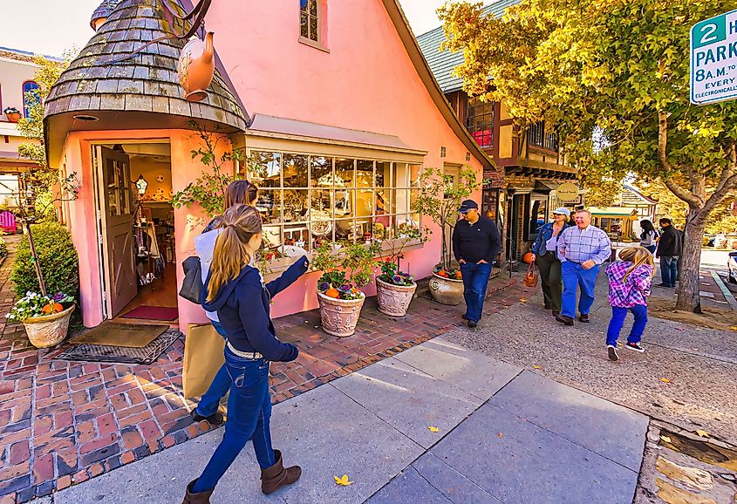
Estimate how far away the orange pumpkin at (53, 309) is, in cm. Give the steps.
Endpoints: (41, 310), (63, 306)
True size ≈ 25.9 cm
Size in pixels = sqrt((63 - 41)^2 + (310 - 306)^2) = 22 px
Focal length ≈ 380 px
Distance from the camera = focal length * true size / size in pixels = 380 * 25.9 / 22 = 447.4 cm
